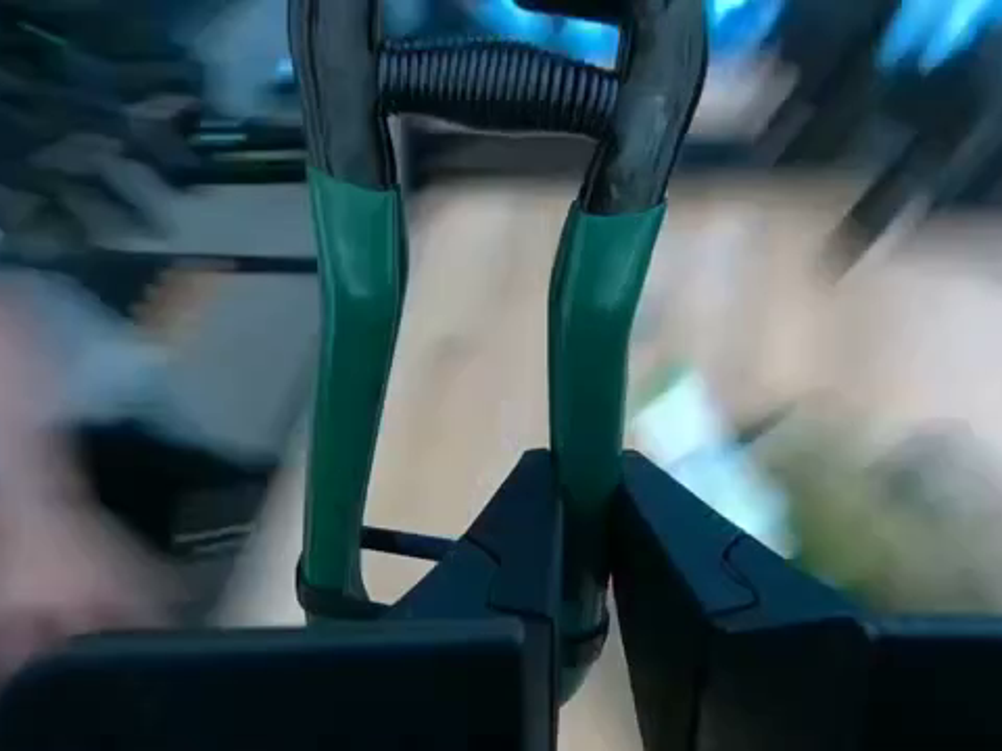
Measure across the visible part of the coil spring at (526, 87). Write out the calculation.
Physical size ≈ 2.7 cm
Opposite edges: (379, 76), (616, 94)
Size in the image = √((616 − 379)² + (94 − 76)²) = 238 px
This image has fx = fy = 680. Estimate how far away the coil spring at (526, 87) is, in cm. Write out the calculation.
Distance = focal length × physical size / size in the image = 680 × 2.7 / 238 = 7.7 cm
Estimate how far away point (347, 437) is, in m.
0.092
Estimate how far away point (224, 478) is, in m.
0.511
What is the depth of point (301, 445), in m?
0.515
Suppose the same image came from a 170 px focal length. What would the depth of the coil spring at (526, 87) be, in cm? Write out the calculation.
Distance = focal length × physical size / size in the image = 170 × 2.7 / 238 = 1.9 cm
